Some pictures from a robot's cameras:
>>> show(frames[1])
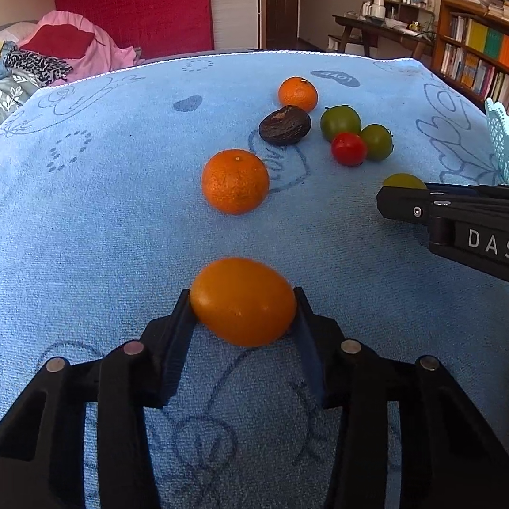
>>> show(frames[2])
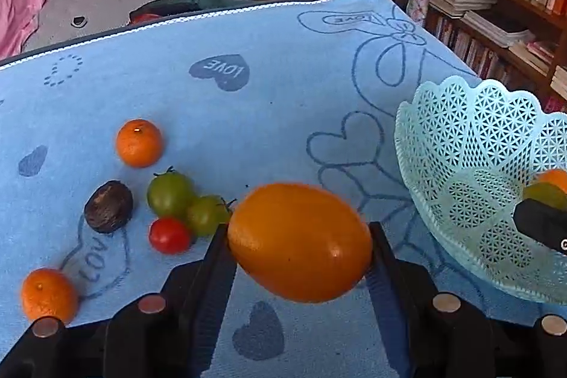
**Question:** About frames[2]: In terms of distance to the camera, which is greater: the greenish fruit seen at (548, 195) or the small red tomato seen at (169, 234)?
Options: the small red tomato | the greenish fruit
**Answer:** the small red tomato

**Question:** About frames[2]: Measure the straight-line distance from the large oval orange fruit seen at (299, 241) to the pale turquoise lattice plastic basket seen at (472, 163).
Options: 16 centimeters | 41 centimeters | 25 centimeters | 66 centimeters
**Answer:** 25 centimeters

